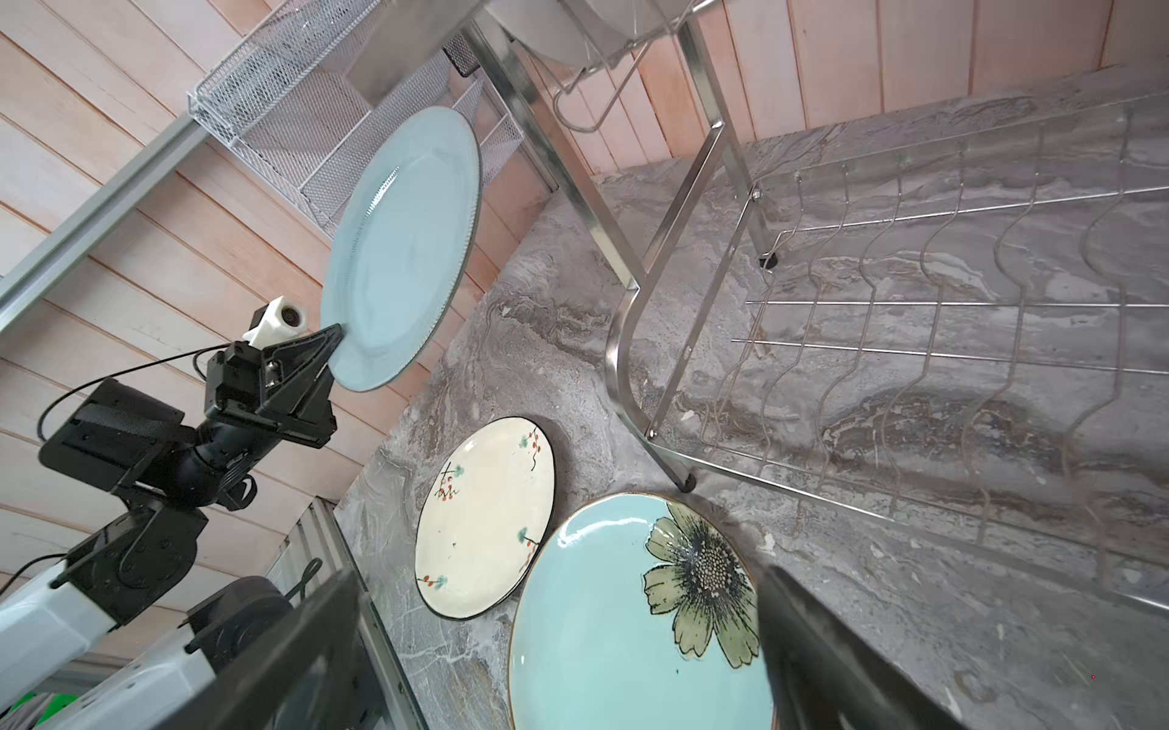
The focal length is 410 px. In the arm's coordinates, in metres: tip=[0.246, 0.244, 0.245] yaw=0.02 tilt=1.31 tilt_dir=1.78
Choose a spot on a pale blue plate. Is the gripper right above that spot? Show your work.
Pale blue plate: at (403, 236)
Going straight down, the gripper lands at: (797, 713)
Gap right in the picture: about -0.151 m
Gap up in the picture: about 0.279 m
Picture right, in the arm's axes = (cos(yaw), sin(yaw)) = (cos(0.02), sin(0.02)) = (1.000, 0.020)
Picture up, in the arm's axes = (-sin(yaw), cos(yaw)) = (-0.020, 1.000)
Move = gap right * picture right + gap up * picture up = -0.151 * (1.000, 0.020) + 0.279 * (-0.020, 1.000) = (-0.157, 0.276) m
Target = tip + move = (0.246, 0.244) + (-0.157, 0.276) = (0.089, 0.520) m
Length of the move = sqrt((-0.157)^2 + 0.276^2) = 0.318 m
Lined up (within 0.02 m)? 0.318 >= 0.02, so no
